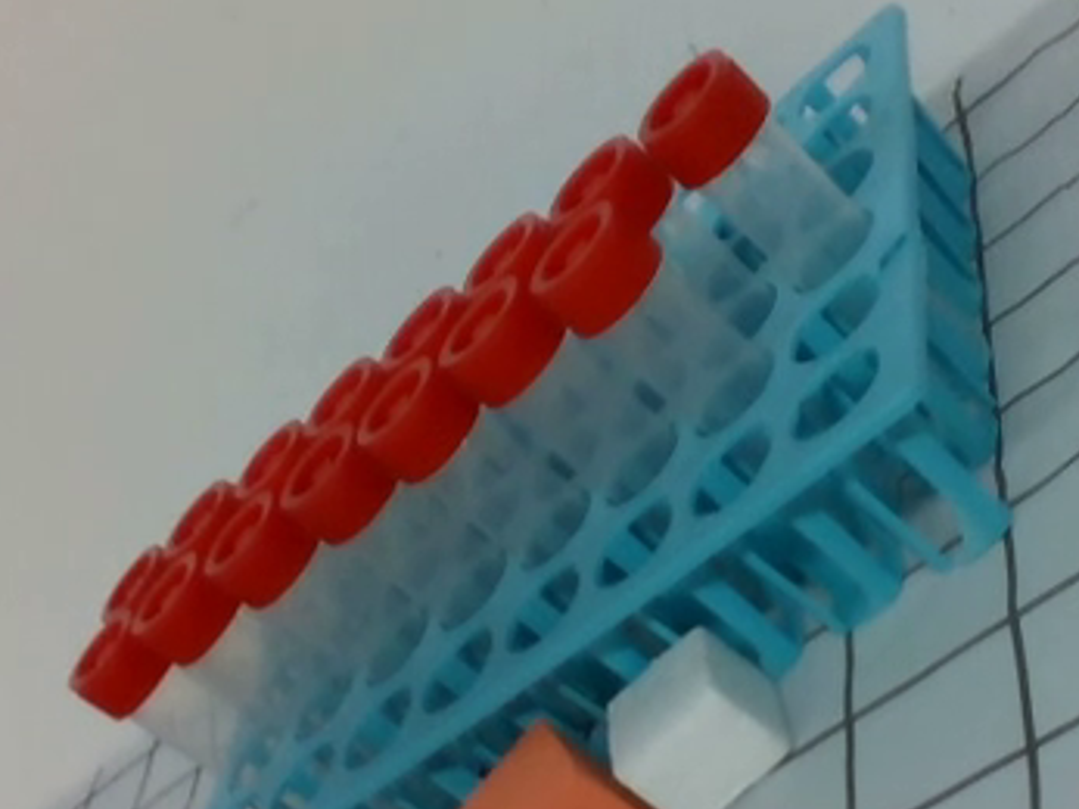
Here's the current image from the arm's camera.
**Question:** Planning a pinch grasp on the white cube @ x=698, y=729: how wide is it? Roughly is fine. Say it as you would aloud.
**Answer:** Four centimetres

**Question:** How far away does the white cube @ x=698, y=729 sit from the point where this was shot? Roughly is fine. Say it as you would aloud.
**Answer:** Forty-four centimetres

